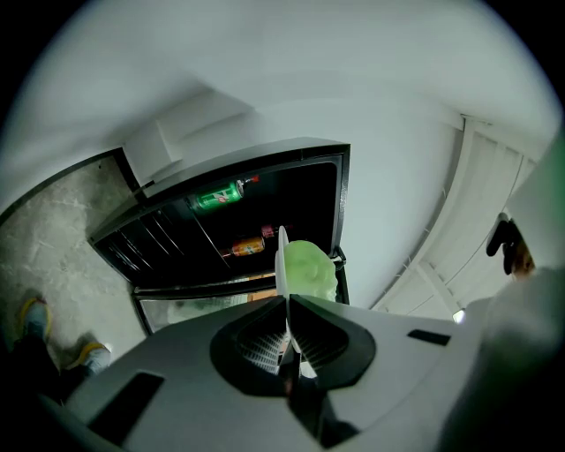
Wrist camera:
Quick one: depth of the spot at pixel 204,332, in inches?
1.8 inches from the camera.

